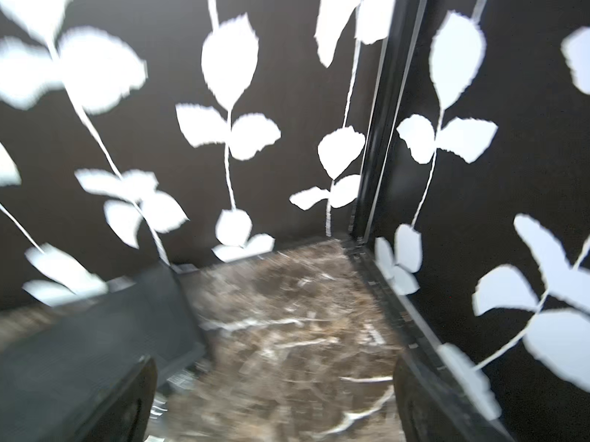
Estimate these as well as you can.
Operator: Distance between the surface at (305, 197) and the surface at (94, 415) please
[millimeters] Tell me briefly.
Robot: Measured point to point, the surface at (305, 197) and the surface at (94, 415) are 467mm apart.
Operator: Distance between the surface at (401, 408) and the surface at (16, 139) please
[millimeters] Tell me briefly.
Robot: Measured point to point, the surface at (401, 408) and the surface at (16, 139) are 485mm apart.
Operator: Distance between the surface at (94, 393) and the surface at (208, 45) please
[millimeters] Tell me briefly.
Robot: Measured point to point, the surface at (94, 393) and the surface at (208, 45) are 452mm apart.
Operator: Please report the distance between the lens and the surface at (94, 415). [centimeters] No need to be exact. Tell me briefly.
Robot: From where the picture was taken, the surface at (94, 415) is about 6cm away.
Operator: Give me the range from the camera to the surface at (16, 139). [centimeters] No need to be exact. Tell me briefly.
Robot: Measured from the camera, the surface at (16, 139) is 30cm away.
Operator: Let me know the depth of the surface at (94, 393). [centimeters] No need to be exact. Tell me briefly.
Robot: From where the picture was taken, the surface at (94, 393) is about 30cm away.
